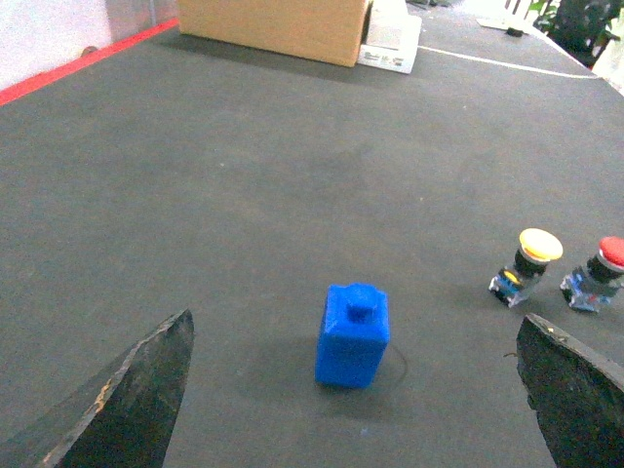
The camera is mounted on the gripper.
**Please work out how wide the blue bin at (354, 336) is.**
0.048 m

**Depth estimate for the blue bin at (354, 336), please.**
0.273 m

